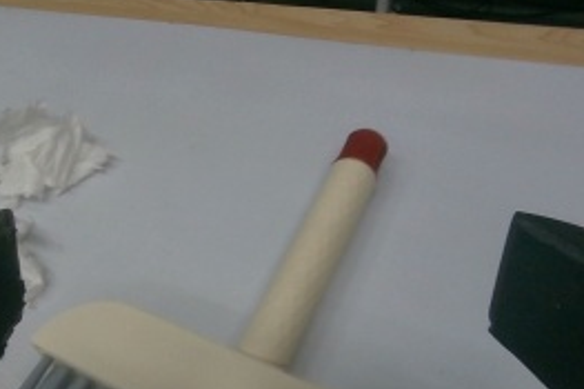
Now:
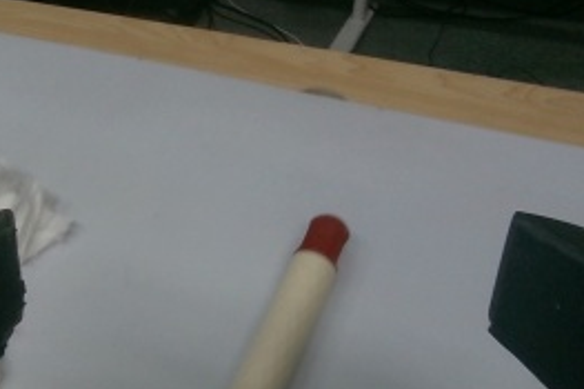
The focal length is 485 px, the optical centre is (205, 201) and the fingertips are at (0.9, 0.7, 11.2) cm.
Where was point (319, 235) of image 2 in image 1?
[358, 146]
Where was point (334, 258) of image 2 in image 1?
[374, 165]
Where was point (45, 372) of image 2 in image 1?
[87, 279]
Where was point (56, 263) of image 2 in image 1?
[96, 190]
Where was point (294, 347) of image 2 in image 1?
[338, 237]
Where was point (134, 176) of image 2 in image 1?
[170, 115]
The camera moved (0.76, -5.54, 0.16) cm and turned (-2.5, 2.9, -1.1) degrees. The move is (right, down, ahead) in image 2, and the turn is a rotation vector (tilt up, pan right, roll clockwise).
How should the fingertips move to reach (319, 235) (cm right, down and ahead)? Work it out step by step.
Match in image 1: (358, 146)
Lens distortion: small
With the camera's turn undone = (358, 146) rotated by (2.5, -2.9, 1.1) degrees = (333, 128)
Parallax in y = 128 - 235 = -107 px
Pixels from centre = 128 - 201 = -73 px
Depth = (focal length * move down - pixels from centre * move ahead) / parallax = (485 * (-5.54) - (-73) * 0.16) / (-107) = (-2686.9 - (-11.68)) / (-107) = -2675.22 / (-107) = 25.0 cm
Right of the camera = (x - centre x) * depth / focal length = (319 - 205) * 25.0 / 485 = 5.9 cm
Down from the camera = (y - centre y) * depth / focal length = (235 - 201) * 25.0 / 485 = 1.8 cm
From the fingertips = (right, down, depth) - fingertips = (5.9, 1.8, 25.0) - (0.9, 0.7, 11.2) = (5.0, 1.1, 13.8) cm
Would the fingertips close on that exact spot? no
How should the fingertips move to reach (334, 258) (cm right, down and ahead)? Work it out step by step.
Match in image 1: (374, 165)
Lens distortion: small
With the camera's turn undone = (374, 165) rotated by (2.5, -2.9, 1.1) degrees = (348, 147)
Parallax in y = 147 - 258 = -111 px
Pixels from centre = 147 - 201 = -54 px
Depth = (focal length * move down - pixels from centre * move ahead) / parallax = (485 * (-5.54) - (-54) * 0.16) / (-111) = (-2686.9 - (-8.64)) / (-111) = -2678.26 / (-111) = 24.1 cm
Right of the camera = (x - centre x) * depth / focal length = (334 - 205) * 24.1 / 485 = 6.4 cm
Down from the camera = (y - centre y) * depth / focal length = (258 - 201) * 24.1 / 485 = 2.8 cm
From the fingertips = (right, down, depth) - fingertips = (6.4, 2.8, 24.1) - (0.9, 0.7, 11.2) = (5.5, 2.1, 12.9) cm
Would the fingertips close on that exact spot? no
